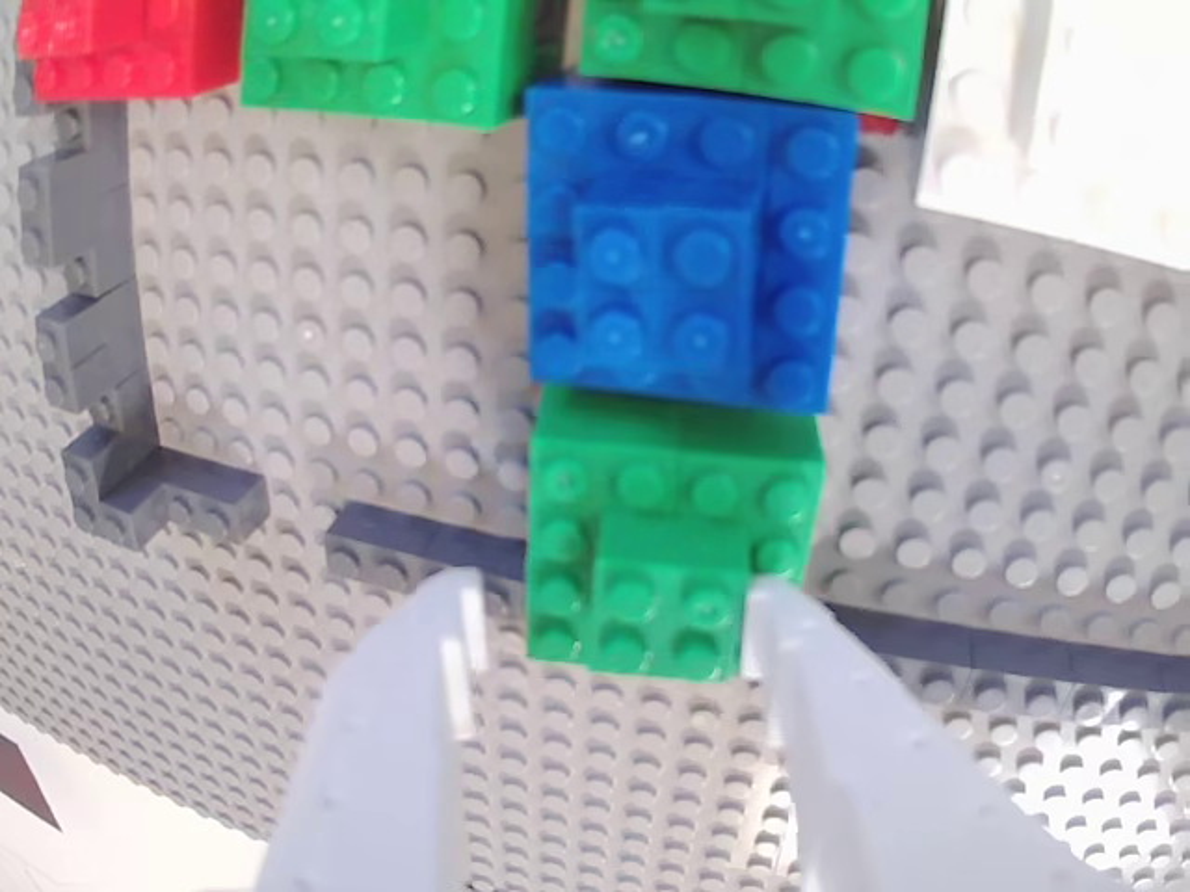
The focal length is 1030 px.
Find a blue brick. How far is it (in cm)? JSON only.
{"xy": [692, 212], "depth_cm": 8.7}
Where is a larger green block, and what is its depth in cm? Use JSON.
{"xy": [662, 502], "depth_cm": 11.3}
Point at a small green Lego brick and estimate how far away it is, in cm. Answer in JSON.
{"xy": [841, 54], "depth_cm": 8.8}
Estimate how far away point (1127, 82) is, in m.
0.075
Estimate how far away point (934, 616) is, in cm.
14.1
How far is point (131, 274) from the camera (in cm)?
14.5
